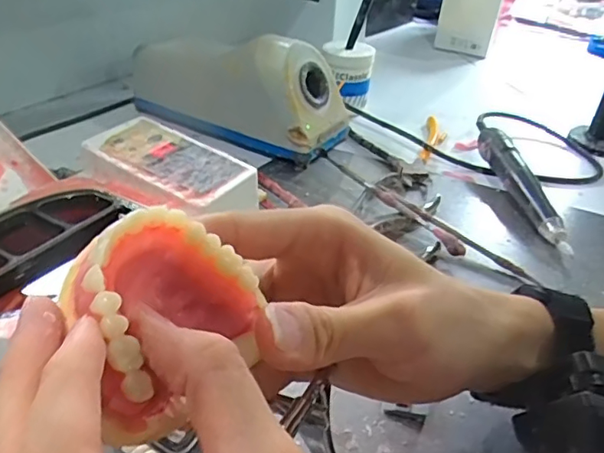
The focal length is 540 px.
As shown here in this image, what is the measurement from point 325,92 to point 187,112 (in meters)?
0.140

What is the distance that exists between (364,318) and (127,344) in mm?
76

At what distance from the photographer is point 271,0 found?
2.510 feet

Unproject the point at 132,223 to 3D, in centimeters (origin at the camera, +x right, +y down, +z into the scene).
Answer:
(-4.8, -0.1, 15.4)

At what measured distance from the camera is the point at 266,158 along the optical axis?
0.510 m

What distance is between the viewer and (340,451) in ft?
0.848

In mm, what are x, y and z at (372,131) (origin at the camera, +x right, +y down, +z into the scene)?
(75, -100, 573)

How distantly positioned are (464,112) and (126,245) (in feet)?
2.782

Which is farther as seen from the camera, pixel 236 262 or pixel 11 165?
pixel 11 165

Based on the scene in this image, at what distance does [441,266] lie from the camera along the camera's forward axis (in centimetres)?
38.8

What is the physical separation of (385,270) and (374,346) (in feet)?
0.111

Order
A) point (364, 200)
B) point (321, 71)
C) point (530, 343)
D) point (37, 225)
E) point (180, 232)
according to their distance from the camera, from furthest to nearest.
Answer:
point (321, 71)
point (364, 200)
point (37, 225)
point (530, 343)
point (180, 232)

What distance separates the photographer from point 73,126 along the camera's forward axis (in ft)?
1.782

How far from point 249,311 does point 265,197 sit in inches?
10.44

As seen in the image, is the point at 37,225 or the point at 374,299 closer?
the point at 374,299

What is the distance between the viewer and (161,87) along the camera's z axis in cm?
53.9

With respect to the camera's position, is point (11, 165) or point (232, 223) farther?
point (11, 165)

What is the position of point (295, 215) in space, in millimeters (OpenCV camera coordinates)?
(-3, -4, 205)

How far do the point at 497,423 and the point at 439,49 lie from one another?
2.186ft

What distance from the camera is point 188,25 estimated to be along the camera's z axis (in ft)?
2.933

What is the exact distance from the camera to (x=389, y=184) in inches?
18.69

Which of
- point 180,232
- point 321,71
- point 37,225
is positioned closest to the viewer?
point 180,232

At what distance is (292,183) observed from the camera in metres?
0.475
